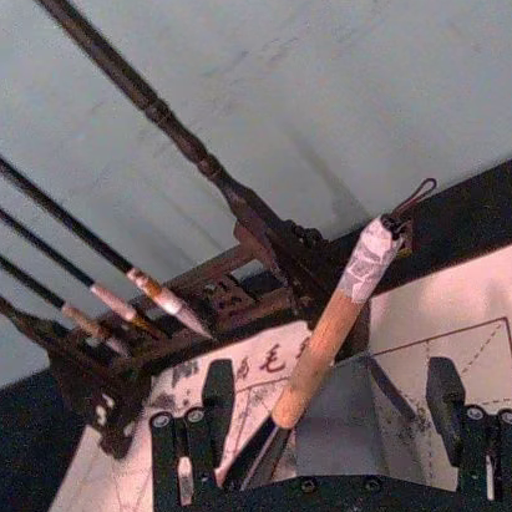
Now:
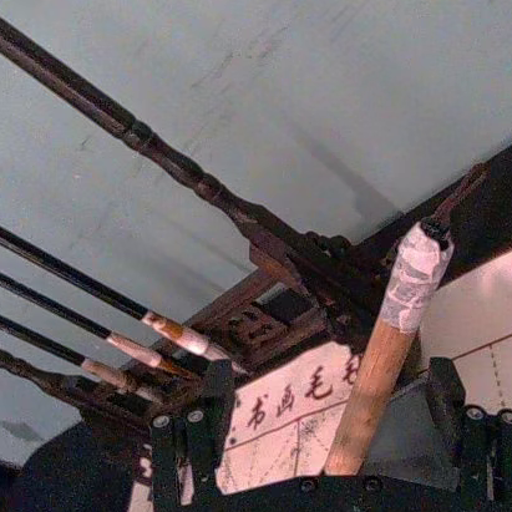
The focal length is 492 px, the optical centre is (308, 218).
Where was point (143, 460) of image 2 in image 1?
[100, 408]
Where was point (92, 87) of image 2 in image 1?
[127, 63]
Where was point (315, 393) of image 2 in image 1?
[269, 366]
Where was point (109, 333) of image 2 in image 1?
[92, 282]
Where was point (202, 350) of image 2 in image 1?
[175, 310]
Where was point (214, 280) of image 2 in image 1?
[191, 255]
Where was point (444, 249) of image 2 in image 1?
[395, 239]
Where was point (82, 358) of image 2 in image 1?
[63, 302]
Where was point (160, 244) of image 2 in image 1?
[146, 213]
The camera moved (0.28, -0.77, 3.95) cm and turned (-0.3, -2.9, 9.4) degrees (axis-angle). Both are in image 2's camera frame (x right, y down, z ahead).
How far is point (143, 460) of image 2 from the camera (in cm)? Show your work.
In image 1: (100, 408)
Lens distortion: small
Corrected for the turn = (100, 408) rotated by (0.3, 2.9, -9.4) degrees = (162, 430)
Shift in y = 430 − 460 = -30 px
Pixels from centre = 430 − 218 = 212 px
Depth = (focal length × move down − pixels from centre × move ahead) ÷ shift = (492 × (-0.77) − 212 × 3.95) ÷ (-30) = (-378.84 − 837.4) ÷ (-30) = -1216.24 ÷ (-30) = 40.5 cm
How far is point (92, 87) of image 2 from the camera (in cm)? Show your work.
In image 1: (127, 63)
Lens distortion: small
Corrected for the turn = (127, 63) rotated by (0.3, 2.9, -9.4) degrees = (132, 92)
Shift in x = 132 − 92 = 40 px
Pixels from centre = 132 − 308 = -176 px
Depth = (focal length × move right − pixels from centre × move ahead) ÷ shift = (492 × 0.28 − (-176) × 3.95) ÷ 40 = (137.76 − (-695.2)) ÷ 40 = 832.96 ÷ 40 = 20.8 cm
